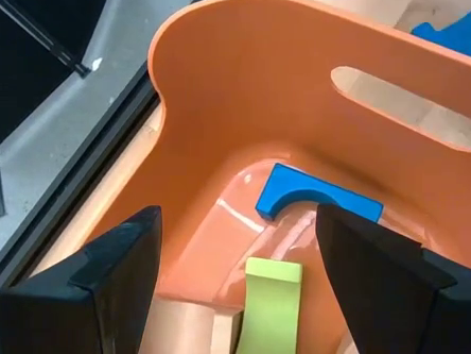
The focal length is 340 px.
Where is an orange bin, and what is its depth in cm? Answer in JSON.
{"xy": [249, 49], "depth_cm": 14.6}
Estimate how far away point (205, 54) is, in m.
0.148
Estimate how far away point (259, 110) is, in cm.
18.5
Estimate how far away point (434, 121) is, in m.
0.208
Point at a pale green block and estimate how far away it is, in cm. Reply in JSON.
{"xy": [268, 337], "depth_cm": 17.8}
